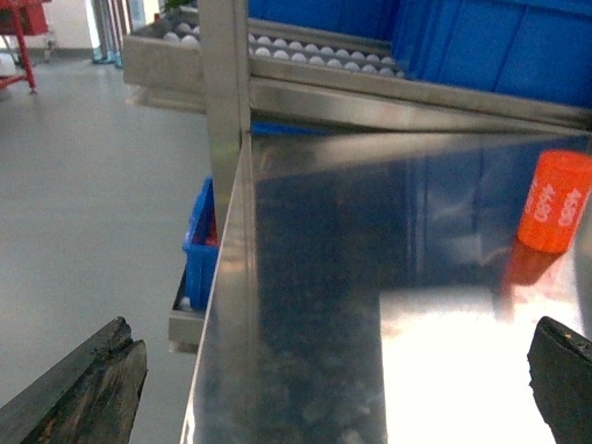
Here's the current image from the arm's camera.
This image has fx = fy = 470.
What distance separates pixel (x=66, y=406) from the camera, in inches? 2.8 inches
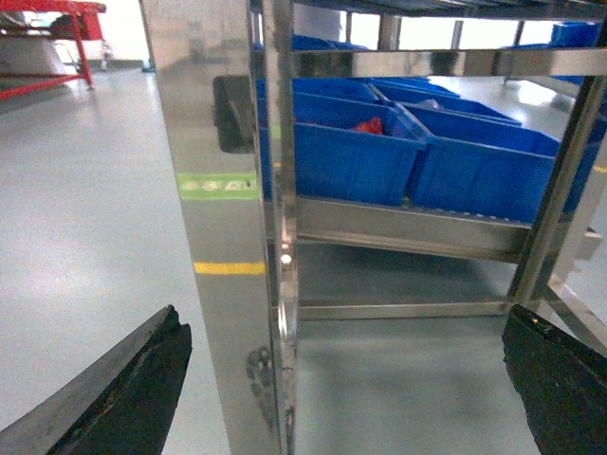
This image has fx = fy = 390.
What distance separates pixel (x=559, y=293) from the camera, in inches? 31.4 inches
